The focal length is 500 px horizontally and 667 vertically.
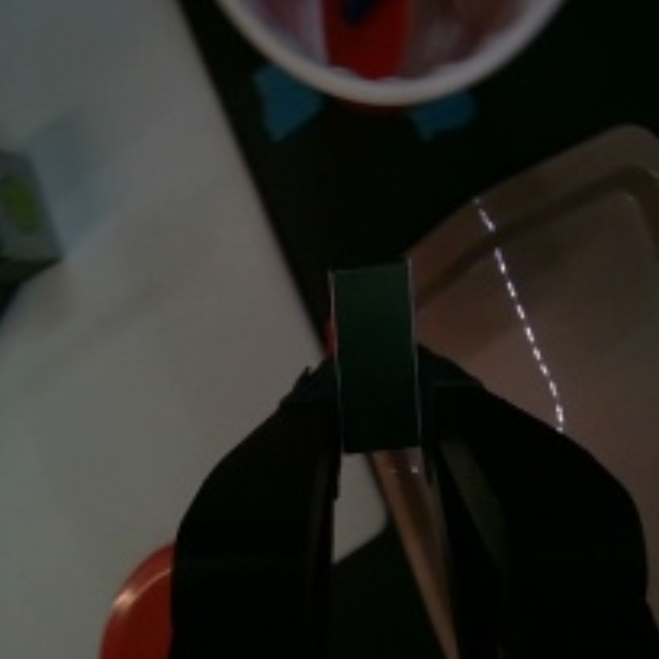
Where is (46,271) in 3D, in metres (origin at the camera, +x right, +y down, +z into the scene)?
(-0.131, -0.020, 0.237)

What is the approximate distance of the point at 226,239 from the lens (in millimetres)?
229

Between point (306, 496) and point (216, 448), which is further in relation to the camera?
point (216, 448)

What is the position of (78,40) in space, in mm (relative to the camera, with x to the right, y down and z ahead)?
(-113, -97, 229)

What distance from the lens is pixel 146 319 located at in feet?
0.769

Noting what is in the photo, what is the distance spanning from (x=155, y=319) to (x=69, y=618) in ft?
0.387

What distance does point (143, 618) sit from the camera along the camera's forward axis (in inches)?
9.57

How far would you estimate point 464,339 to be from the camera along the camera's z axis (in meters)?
0.222

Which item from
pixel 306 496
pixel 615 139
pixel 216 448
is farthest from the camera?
pixel 216 448

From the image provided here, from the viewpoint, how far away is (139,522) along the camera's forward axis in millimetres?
241

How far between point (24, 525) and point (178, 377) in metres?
0.094

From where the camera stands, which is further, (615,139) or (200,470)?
(200,470)

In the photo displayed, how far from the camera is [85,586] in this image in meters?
0.245

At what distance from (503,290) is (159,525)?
7.01 inches

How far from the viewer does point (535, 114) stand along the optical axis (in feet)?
0.700

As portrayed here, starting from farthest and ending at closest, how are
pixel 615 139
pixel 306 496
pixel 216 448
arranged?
1. pixel 216 448
2. pixel 615 139
3. pixel 306 496

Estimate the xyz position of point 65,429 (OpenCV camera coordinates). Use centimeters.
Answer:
(-12.4, 3.5, 24.1)

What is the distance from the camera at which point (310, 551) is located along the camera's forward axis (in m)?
0.073

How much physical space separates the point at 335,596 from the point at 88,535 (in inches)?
4.71

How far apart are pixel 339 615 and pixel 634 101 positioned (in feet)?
0.715

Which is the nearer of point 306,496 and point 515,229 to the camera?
point 306,496

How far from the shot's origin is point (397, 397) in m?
0.105

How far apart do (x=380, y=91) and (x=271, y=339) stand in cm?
13.0
